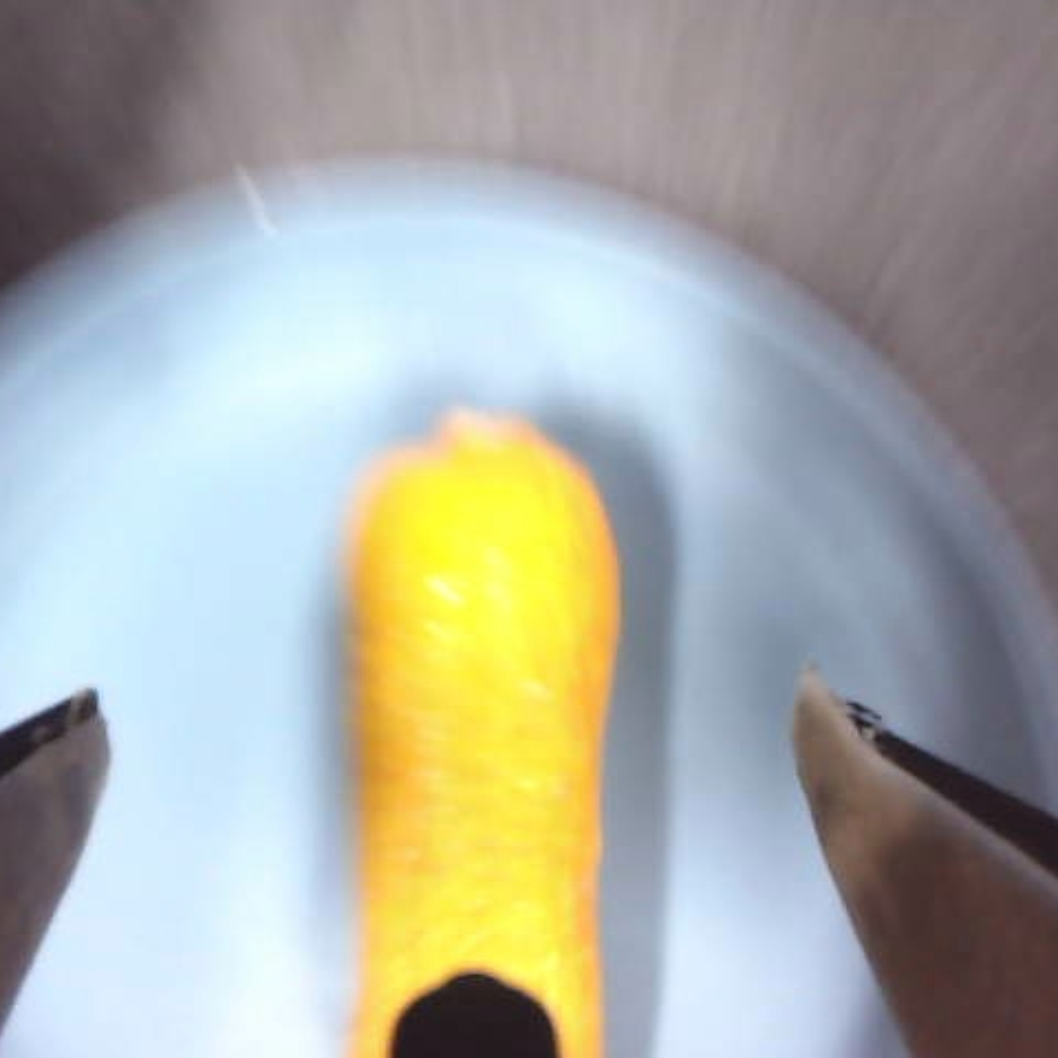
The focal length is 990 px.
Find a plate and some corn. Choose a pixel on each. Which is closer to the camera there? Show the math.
Plate: pixel (131, 505), depth: about 17.9 cm
Corn: pixel (479, 772), depth: about 12.8 cm
Compare the depths: 12.8 < 17.9
Closer: corn
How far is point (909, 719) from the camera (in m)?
0.15
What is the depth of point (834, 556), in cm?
15.3
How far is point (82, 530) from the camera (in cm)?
17.9
